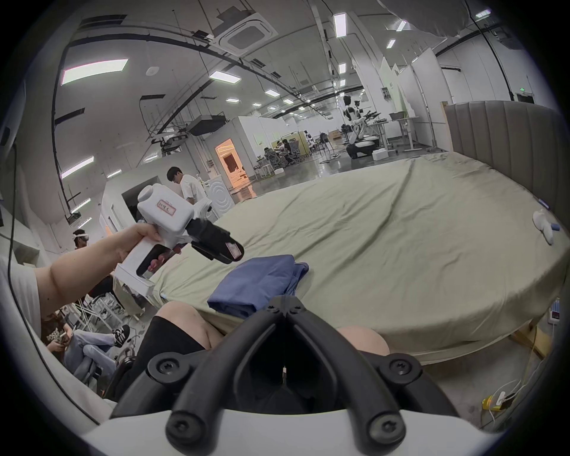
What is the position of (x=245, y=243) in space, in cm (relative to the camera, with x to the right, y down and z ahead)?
(-16.2, 6.4, 68.4)

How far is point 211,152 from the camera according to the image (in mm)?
7617

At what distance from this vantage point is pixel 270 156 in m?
6.60

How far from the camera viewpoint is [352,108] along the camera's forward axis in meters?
3.03

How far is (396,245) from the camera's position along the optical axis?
1.124 feet

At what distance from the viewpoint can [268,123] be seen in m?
7.54

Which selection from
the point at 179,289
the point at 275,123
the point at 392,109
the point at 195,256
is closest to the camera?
the point at 179,289

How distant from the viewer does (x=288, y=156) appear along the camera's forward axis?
22.645 ft

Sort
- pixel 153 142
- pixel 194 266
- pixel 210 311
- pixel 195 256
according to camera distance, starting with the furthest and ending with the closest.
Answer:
pixel 153 142, pixel 195 256, pixel 194 266, pixel 210 311

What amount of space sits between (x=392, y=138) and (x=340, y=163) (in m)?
2.71

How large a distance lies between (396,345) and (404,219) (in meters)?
0.35

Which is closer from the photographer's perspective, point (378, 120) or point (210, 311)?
point (210, 311)

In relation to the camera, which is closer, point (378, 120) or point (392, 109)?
point (378, 120)

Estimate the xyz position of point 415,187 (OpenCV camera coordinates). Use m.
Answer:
(0.523, -0.165, 0.535)

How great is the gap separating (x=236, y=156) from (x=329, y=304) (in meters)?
8.44

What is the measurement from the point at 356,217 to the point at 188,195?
210.8 cm

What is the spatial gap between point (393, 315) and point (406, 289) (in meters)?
0.06

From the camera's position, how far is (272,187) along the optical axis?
4.40 meters

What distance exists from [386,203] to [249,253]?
20.35 inches

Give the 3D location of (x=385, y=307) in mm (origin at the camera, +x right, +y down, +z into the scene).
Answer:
(173, 135, 237)

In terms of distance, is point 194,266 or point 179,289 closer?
point 179,289

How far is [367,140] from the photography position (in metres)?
3.43

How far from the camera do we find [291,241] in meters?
0.55
